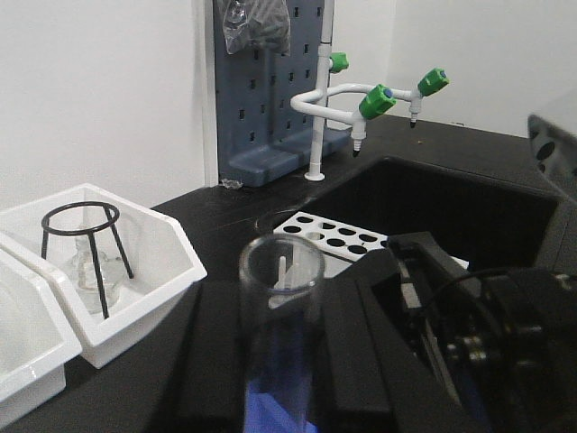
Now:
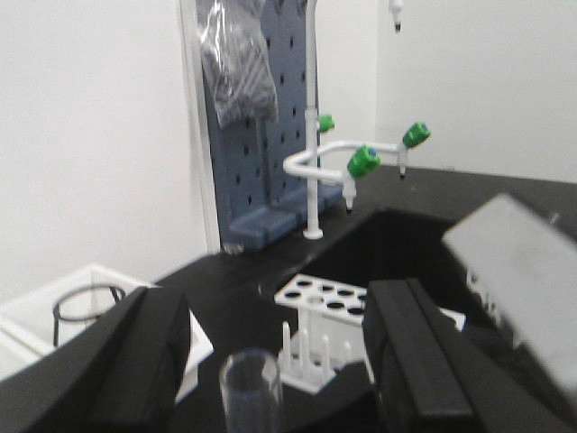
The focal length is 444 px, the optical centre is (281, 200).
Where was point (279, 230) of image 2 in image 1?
[280, 170]
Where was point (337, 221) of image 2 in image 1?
[340, 166]
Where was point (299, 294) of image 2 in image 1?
[299, 229]
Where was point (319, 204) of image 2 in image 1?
[323, 147]
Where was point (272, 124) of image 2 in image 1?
[282, 59]
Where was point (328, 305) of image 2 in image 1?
[328, 240]
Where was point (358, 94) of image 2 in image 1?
[374, 37]
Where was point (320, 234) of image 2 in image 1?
[322, 177]
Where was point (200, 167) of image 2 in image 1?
[203, 96]
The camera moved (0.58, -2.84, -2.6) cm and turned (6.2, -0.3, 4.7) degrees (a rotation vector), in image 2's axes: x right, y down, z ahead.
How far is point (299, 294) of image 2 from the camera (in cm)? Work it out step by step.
In image 1: (299, 229)
Lens distortion: small
Corrected for the turn = (299, 229) rotated by (-6.2, 0.3, -4.7) degrees = (306, 276)
Disparity in y = 276 − 294 = -18 px
Pixels from centre = 276 − 200 = 76 px
Depth = (focal length × move down − pixels from centre × move ahead) ÷ disparity = (444 × (-2.84) − 76 × (-2.6)) ÷ (-18) = (-1260.96 − (-197.6)) ÷ (-18) = -1063.36 ÷ (-18) = 59.1 cm
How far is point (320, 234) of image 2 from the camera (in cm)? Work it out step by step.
In image 1: (322, 177)
Lens distortion: small
Corrected for the turn = (322, 177) rotated by (-6.2, 0.3, -4.7) degrees = (324, 222)
Disparity in y = 222 − 234 = -12 px
Pixels from centre = 222 − 200 = 22 px
Depth = (focal length × move down − pixels from centre × move ahead) ÷ disparity = (444 × (-2.84) − 22 × (-2.6)) ÷ (-12) = (-1260.96 − (-57.2)) ÷ (-12) = -1203.76 ÷ (-12) = 100.3 cm
